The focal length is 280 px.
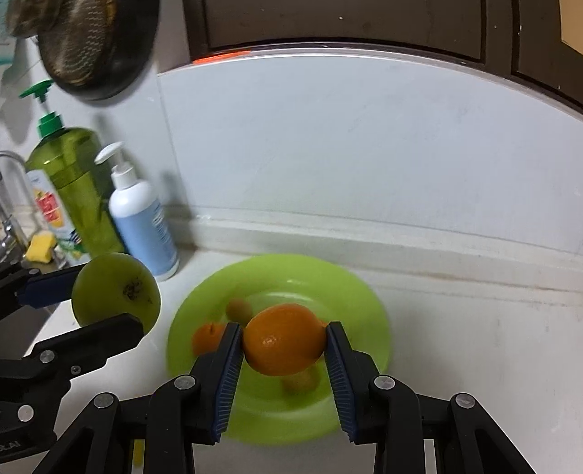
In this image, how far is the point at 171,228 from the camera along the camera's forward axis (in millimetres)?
387

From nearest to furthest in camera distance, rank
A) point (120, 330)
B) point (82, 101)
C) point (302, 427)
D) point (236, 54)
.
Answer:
point (120, 330), point (302, 427), point (236, 54), point (82, 101)

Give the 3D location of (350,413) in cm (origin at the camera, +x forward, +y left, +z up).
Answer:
(6.8, -1.7, -5.0)

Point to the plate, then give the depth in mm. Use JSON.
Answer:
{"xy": [352, 292], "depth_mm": 294}

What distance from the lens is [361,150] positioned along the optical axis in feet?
0.897

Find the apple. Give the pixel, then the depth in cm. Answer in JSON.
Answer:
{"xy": [116, 294], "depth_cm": 11.0}

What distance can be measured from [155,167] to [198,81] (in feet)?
0.457

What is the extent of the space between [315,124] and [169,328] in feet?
0.894

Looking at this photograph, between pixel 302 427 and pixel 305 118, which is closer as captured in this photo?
pixel 302 427

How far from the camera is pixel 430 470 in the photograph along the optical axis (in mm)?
149

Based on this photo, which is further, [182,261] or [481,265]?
[182,261]

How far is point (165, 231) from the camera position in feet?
1.056

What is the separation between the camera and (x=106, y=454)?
39 millimetres

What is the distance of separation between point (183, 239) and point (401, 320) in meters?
0.315

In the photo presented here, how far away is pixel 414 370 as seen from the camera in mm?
232

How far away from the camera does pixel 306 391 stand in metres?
0.214

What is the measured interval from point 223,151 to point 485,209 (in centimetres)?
31.5

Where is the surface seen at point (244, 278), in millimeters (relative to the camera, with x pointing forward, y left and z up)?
(321, 55, -49)

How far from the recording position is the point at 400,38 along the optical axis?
0.786 feet
